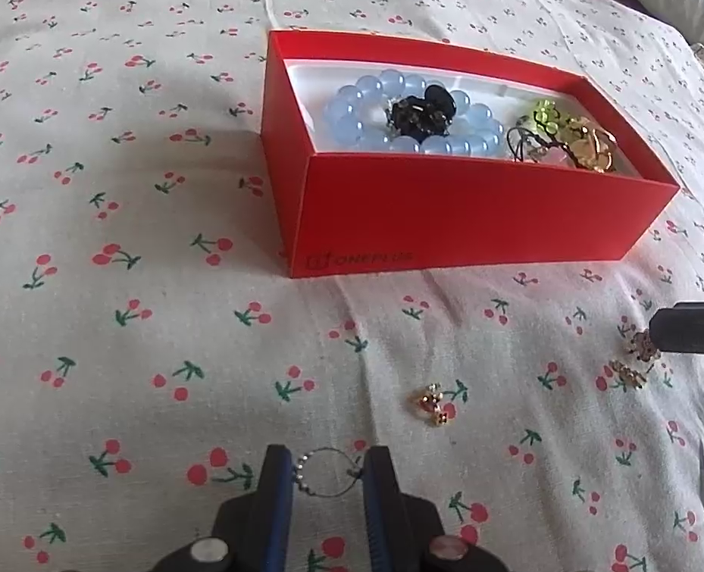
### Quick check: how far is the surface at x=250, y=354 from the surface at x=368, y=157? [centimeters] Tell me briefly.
Around 6.9 centimeters.

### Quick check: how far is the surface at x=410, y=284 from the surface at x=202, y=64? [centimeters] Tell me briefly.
Around 17.4 centimeters.

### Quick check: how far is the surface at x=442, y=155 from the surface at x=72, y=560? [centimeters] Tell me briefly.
Around 15.9 centimeters.

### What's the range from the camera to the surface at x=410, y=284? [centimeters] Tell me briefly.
That's 17.4 centimeters.

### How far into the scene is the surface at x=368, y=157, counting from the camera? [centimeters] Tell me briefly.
I'd say 13.1 centimeters.

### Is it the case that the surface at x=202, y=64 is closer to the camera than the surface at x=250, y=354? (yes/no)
no

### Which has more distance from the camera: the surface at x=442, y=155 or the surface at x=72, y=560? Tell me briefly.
Probably the surface at x=442, y=155.

